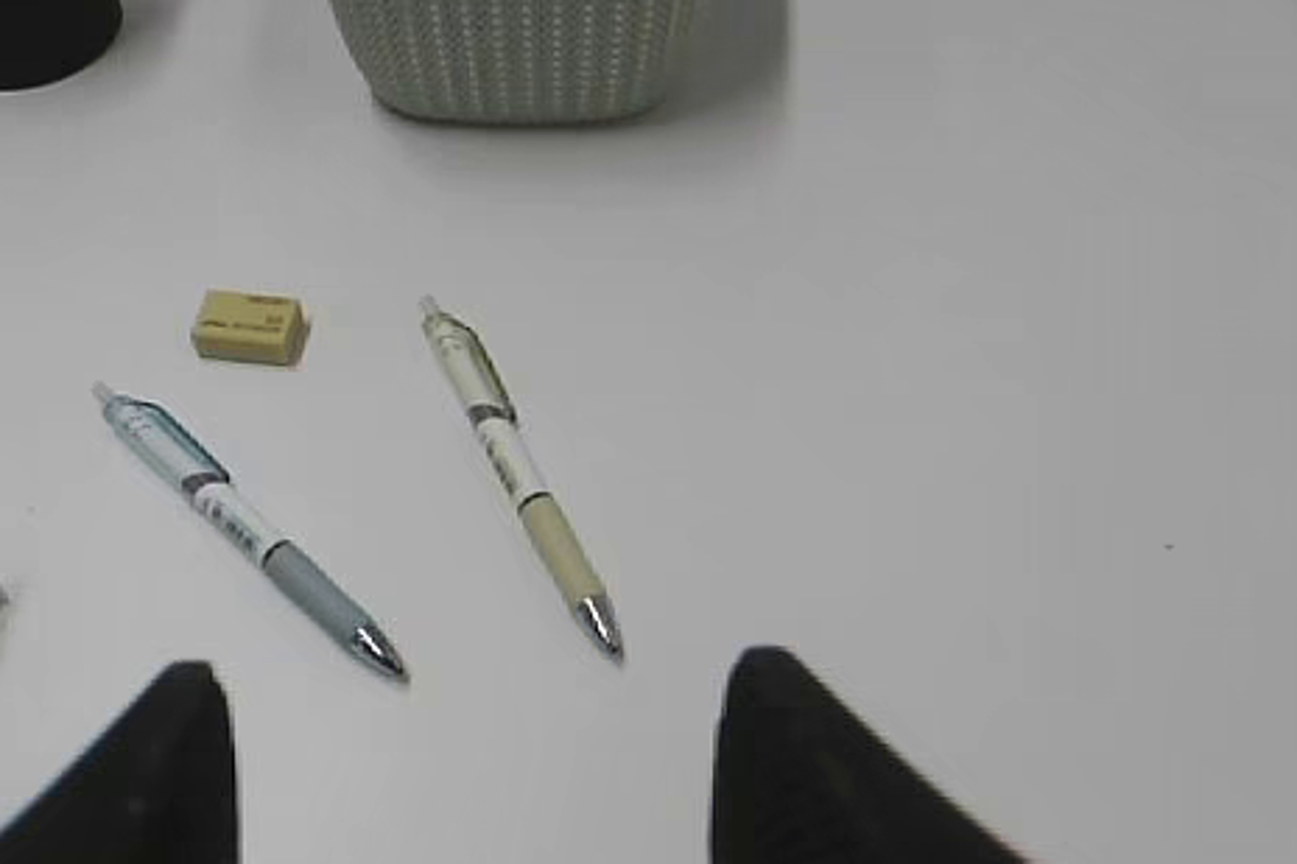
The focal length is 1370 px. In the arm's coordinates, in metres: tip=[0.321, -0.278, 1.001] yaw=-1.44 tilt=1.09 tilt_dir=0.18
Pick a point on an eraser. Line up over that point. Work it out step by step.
Eraser: pixel (250, 322)
Where the gripper would land: below the picture
Gap right in the picture ≈ -0.087 m
Gap up in the picture ≈ 0.260 m
Picture right, in the arm's axes = (cos(yaw), sin(yaw)) = (cos(-1.44), sin(-1.44)) = (0.130, -0.991)
Picture up, in the arm's axes = (-sin(yaw), cos(yaw)) = (0.991, 0.130)
Move = gap right × picture right + gap up × picture up = -0.087 × (0.130, -0.991) + 0.260 × (0.991, 0.130) = (0.246, 0.120) m
Target = tip + move = (0.321, -0.278) + (0.246, 0.120) = (0.567, -0.158) m
Distance to move = √(0.246² + 0.120²) = 0.274 m
Lined up before the move (within 0.02 m)? 0.274 ≥ 0.02, so no
